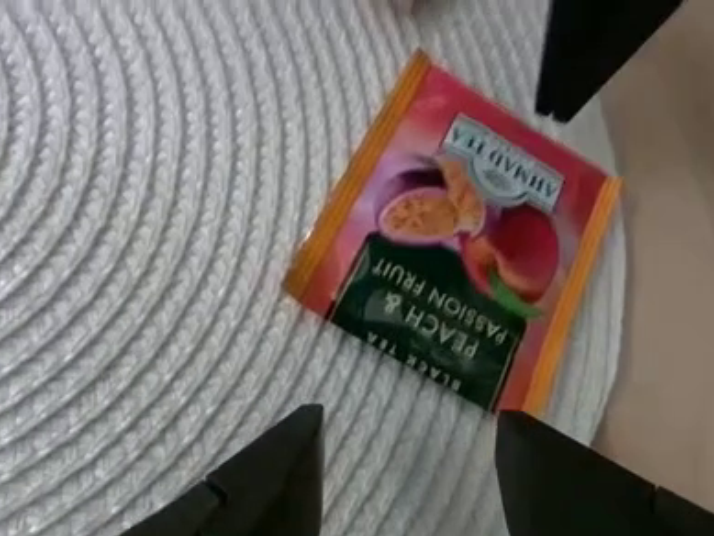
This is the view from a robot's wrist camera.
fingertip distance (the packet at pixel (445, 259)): 5 centimeters
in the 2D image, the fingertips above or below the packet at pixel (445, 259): below
